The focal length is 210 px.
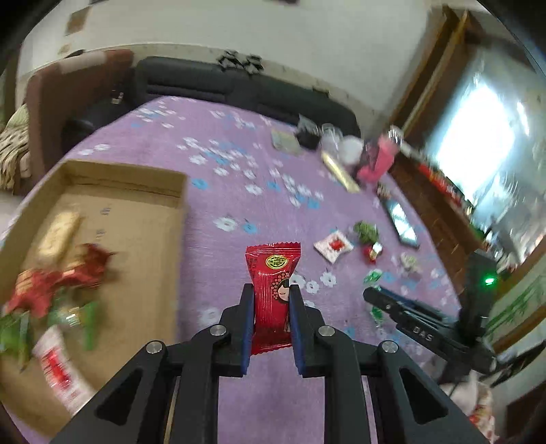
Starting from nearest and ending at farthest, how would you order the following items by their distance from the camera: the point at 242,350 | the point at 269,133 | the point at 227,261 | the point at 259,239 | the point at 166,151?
the point at 242,350 → the point at 227,261 → the point at 259,239 → the point at 166,151 → the point at 269,133

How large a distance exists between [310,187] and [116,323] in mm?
382

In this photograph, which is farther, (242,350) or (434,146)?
(434,146)

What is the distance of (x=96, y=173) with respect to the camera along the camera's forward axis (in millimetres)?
199

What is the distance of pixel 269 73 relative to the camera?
1.273 m

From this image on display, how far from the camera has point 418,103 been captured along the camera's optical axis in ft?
3.537

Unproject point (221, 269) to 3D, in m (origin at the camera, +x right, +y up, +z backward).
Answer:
(-0.051, -0.036, -0.216)

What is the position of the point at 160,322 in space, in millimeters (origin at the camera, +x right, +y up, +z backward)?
(-94, -75, -151)

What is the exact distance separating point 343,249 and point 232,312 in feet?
0.824

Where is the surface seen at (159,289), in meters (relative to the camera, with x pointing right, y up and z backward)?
(-0.103, -0.050, -0.171)

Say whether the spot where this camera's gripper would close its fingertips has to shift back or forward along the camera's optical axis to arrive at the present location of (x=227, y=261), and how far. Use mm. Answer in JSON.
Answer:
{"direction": "forward", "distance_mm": 96}

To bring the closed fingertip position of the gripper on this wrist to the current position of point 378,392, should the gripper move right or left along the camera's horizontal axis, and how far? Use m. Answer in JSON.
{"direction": "right", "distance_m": 0.038}

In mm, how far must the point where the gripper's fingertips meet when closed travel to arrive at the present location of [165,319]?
101

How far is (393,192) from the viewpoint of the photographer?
0.581m

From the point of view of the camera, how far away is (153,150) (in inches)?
12.15

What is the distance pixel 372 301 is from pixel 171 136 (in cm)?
44.7

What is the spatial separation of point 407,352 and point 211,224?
0.321m

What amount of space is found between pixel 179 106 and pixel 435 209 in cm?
125.2

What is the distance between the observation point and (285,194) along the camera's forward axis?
0.354 meters

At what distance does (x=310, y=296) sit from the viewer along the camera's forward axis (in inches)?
9.14

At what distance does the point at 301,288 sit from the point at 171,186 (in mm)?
205

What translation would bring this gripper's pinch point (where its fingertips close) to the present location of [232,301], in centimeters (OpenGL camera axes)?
(-3.6, -3.0, -6.6)

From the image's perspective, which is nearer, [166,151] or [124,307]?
[124,307]

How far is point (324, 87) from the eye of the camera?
1361 millimetres

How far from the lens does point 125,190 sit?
0.736 feet

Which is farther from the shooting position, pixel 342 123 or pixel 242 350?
pixel 342 123

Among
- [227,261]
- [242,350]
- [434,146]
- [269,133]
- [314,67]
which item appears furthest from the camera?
[314,67]
